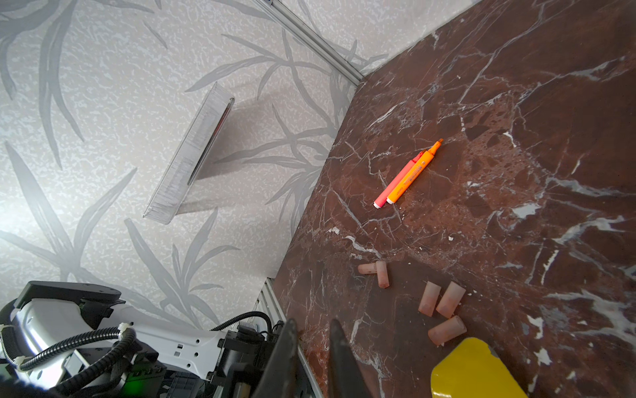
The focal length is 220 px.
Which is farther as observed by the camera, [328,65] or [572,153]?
[328,65]

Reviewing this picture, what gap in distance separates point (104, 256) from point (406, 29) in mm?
972

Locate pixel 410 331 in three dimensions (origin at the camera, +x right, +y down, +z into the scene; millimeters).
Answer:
(128, 155, 283)

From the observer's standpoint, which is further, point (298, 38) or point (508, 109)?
point (298, 38)

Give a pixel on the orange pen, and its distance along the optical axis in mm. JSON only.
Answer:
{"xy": [411, 176], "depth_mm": 373}

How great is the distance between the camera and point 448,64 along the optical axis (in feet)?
1.377

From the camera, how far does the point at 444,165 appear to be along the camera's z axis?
0.339 meters

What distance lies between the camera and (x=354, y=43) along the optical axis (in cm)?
68.6

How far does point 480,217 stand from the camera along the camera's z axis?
266mm

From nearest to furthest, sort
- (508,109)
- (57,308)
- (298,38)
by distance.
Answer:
(508,109)
(57,308)
(298,38)

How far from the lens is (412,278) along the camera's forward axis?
311mm

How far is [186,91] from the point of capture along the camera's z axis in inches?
24.85

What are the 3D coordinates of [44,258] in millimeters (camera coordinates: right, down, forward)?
(-662, 134, 557)

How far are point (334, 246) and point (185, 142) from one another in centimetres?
42.6

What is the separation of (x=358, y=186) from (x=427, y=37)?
361mm

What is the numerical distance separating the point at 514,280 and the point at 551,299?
0.090 ft

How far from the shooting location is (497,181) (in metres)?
0.266

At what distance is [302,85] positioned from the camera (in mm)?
751
